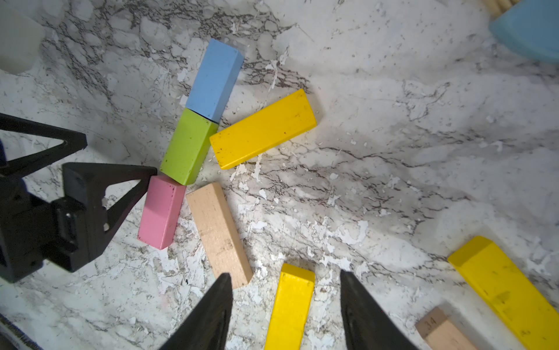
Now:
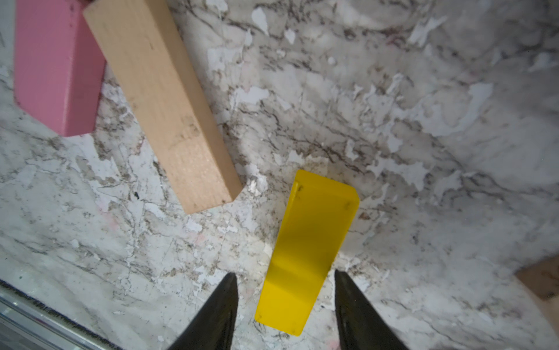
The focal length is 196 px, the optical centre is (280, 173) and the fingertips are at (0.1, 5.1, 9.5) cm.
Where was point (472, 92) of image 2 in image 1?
[360, 224]
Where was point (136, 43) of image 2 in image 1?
[208, 208]
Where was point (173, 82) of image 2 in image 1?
[222, 223]
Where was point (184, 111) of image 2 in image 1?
[226, 236]
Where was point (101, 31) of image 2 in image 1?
[191, 202]
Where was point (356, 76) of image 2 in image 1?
[307, 217]
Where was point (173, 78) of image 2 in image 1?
[222, 221]
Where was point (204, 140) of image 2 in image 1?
[235, 250]
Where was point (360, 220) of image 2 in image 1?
[321, 293]
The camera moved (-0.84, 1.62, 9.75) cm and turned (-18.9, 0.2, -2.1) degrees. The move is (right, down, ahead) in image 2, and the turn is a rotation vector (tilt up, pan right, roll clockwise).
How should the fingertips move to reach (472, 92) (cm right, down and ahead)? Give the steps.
Same point in image 1: (360, 224)
Lens distortion: small
Corrected for the turn = (360, 224) rotated by (18.9, -0.2, 2.1) degrees = (356, 161)
Disparity in x = 356 − 472 = -116 px
Pixels from centre = 356 − 280 = 76 px
Depth = (focal length × move right − pixels from centre × move ahead) / disparity = (196 × (-0.84) − 76 × 9.75) / (-116) = (-164.64 − 741) / (-116) = -905.64 / (-116) = 7.8 cm
Right of the camera ≈ 7.7 cm
Down from the camera ≈ -3.0 cm
From the fingertips = (right, down, depth) − fingertips = (7.7, -3.0, 7.8) − (0.1, 5.1, 9.5) = (7.6, -8.1, -1.7) cm
Would closing now pinch that exact spot? no
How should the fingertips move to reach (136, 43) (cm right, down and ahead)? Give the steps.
Same point in image 1: (208, 208)
Lens distortion: small, but non-square pixels can throw off triangulation
Estimated depth ≈ 7.9 cm
Right of the camera ≈ -5.8 cm
Down from the camera ≈ -4.9 cm
From the fingertips = (right, down, depth) − fingertips = (-5.8, -4.9, 7.9) − (0.1, 5.1, 9.5) = (-5.9, -10.0, -1.6) cm
Would closing now pinch that exact spot? no
